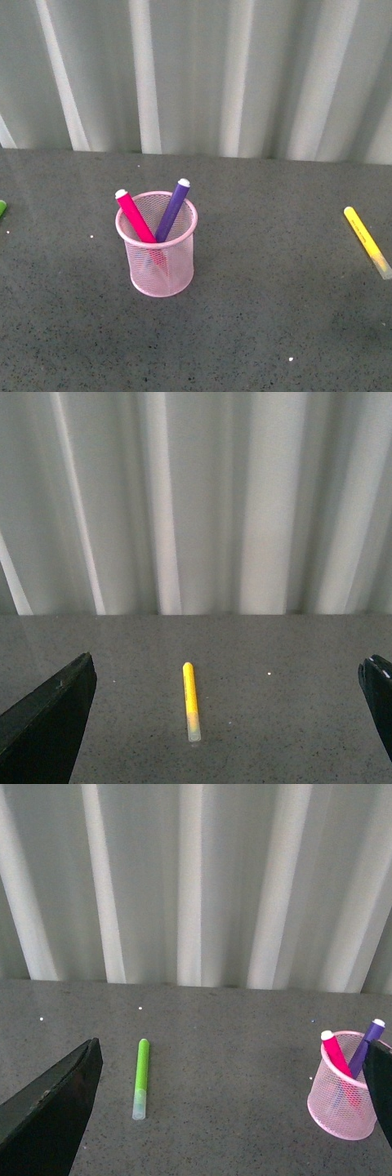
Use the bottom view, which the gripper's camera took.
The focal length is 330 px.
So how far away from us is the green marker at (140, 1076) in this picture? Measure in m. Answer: 0.442 meters.
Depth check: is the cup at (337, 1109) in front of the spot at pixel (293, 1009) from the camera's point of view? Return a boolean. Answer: True
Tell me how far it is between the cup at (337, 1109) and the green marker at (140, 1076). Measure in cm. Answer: 25.0 centimeters.
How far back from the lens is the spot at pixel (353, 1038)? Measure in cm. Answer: 40.0 centimeters.
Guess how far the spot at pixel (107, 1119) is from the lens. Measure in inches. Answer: 15.5 inches.
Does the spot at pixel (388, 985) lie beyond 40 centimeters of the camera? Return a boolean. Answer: True
